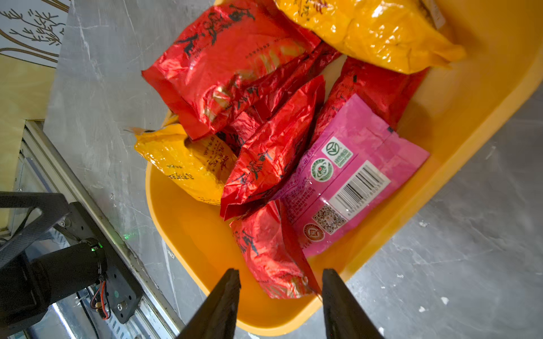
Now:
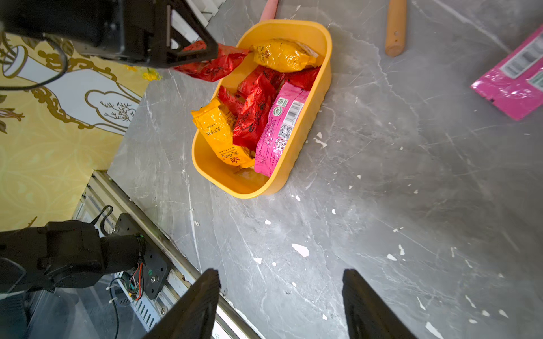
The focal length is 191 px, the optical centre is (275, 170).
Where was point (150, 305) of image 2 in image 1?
[121, 324]
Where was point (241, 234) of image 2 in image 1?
hidden
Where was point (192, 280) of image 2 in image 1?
[168, 320]
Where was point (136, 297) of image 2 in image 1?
[104, 316]
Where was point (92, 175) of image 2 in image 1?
[26, 128]
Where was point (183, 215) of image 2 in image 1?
[152, 236]
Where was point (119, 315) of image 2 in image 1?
[91, 316]
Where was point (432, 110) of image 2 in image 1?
out of view
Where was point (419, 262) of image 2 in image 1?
out of view
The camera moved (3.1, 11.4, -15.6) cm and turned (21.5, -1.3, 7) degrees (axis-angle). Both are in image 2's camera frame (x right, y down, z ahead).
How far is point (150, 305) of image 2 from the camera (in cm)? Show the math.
In image 1: (121, 324)
Lens distortion: small, but non-square pixels can throw off triangulation
Estimated depth ≈ 35.1 cm
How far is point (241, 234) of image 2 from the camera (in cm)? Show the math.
In image 1: hidden, so can't triangulate
Estimated depth ≈ 31.2 cm
